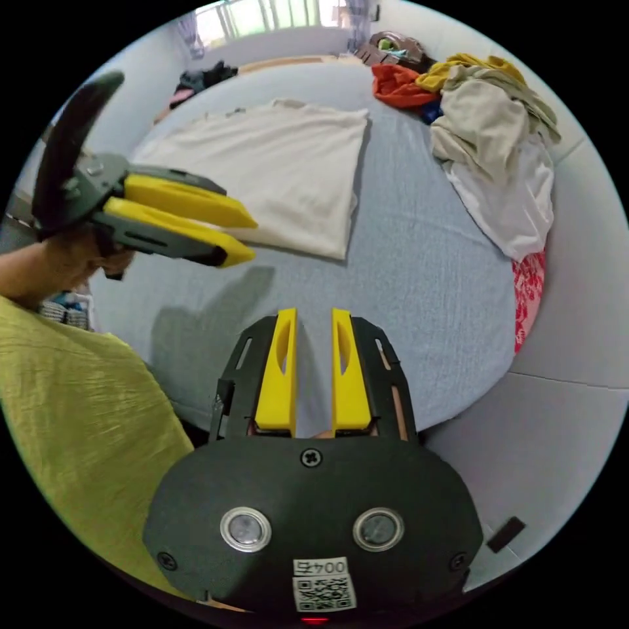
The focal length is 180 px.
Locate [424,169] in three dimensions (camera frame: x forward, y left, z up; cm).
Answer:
(27.8, -23.9, 33.1)

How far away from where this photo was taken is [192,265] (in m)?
0.274

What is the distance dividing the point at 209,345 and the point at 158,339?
0.122 m

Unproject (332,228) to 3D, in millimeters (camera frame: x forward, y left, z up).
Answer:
(254, -25, 137)

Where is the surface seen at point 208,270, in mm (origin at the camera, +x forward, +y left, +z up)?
(273, 180, 83)

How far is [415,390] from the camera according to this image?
0.252 m

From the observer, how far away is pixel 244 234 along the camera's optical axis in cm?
26.1

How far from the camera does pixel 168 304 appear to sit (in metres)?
0.271

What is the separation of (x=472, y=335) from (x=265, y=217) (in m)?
0.402

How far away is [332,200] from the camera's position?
0.249 m

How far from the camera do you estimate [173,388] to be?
0.859 feet

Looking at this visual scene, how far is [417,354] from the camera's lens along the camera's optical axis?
256 millimetres

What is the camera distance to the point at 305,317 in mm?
264

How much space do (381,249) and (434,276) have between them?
0.100 m

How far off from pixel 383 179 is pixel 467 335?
32.7cm

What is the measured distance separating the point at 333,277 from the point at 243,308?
0.144 metres

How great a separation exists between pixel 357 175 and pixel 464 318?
1.069ft

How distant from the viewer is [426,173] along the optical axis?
10.92 inches
